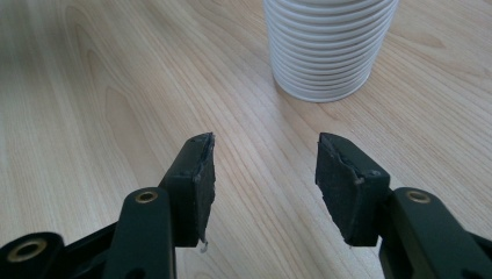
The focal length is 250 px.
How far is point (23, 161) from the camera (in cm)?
21.0
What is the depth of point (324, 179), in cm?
9.4
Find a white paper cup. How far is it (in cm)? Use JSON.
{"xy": [326, 33], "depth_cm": 12.3}
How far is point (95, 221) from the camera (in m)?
0.175
